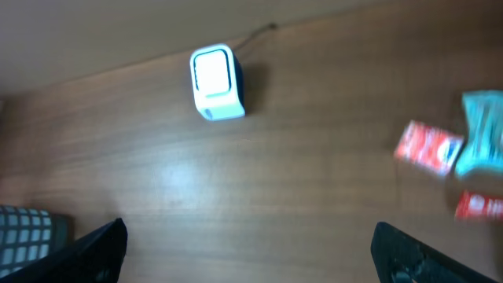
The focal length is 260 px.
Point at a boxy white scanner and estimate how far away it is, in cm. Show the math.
Location: (215, 67)
Endpoints: (213, 45), (222, 119)
Size in pixels = √((222 − 213)² + (119 − 45)²) = 75 px
Physical size ≈ 14.2 cm
Distance = focal length × physical size / size in pixels = 260 × 14.2 / 75 = 49.2 cm
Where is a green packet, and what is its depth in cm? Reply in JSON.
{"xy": [481, 156], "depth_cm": 33.7}
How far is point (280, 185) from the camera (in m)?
0.459
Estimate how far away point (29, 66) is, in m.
0.679
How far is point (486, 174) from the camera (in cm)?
36.3
